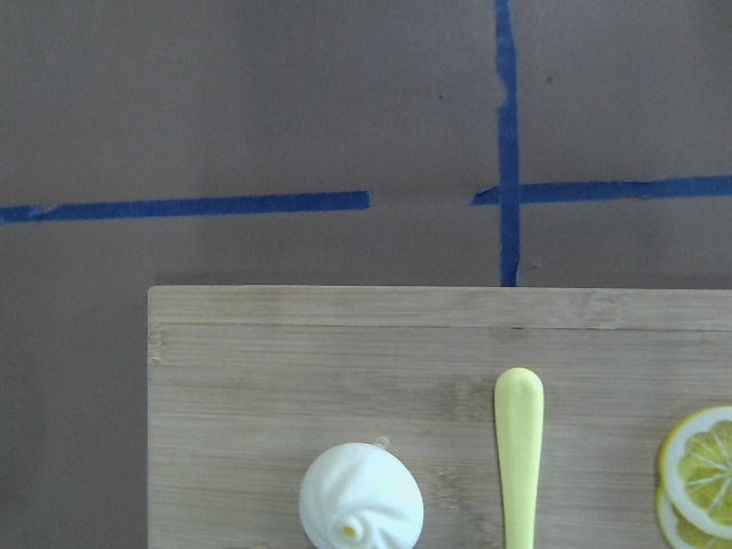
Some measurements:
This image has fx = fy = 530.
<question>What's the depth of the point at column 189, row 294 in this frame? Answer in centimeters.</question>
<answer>It's about 28 cm away.</answer>
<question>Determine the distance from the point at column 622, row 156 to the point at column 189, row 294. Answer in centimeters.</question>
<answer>Approximately 23 cm.</answer>
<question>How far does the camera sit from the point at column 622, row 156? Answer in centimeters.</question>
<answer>Roughly 26 cm from the viewpoint.</answer>
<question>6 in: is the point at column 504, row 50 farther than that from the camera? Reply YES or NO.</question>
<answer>YES.</answer>
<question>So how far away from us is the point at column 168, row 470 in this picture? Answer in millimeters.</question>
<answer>It's 284 mm away.</answer>
